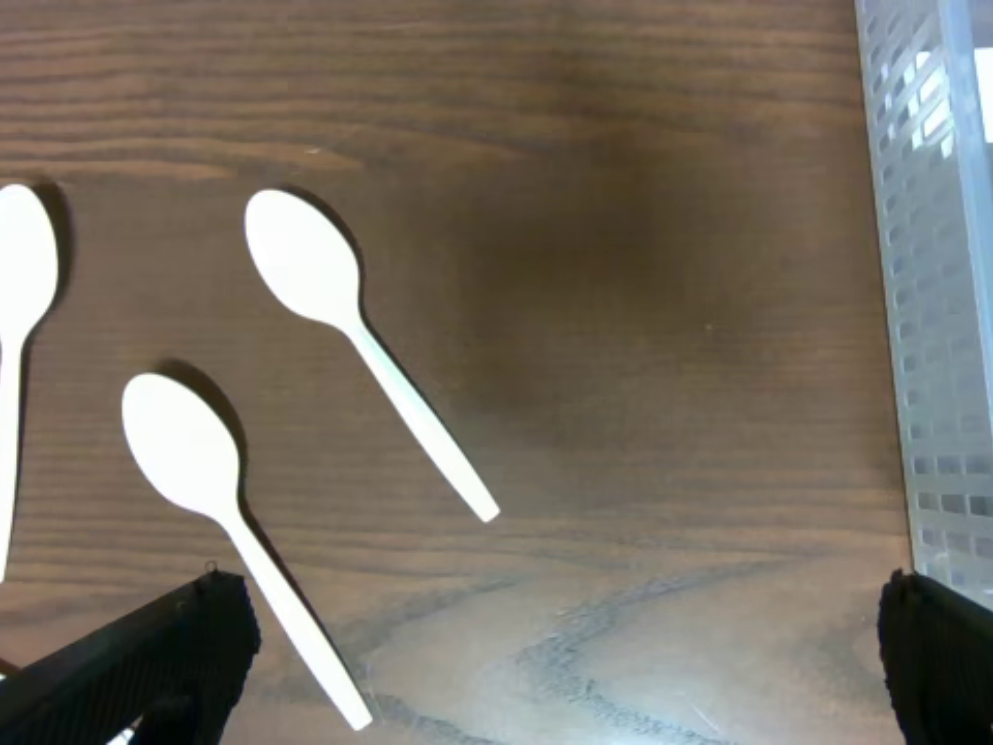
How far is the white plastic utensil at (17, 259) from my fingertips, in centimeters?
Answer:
32.3 cm
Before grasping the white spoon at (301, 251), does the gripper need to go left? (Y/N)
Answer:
Y
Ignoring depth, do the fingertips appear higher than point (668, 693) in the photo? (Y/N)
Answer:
Y
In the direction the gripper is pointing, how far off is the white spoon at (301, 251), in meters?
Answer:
0.216 m
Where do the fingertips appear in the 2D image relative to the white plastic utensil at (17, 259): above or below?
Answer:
below
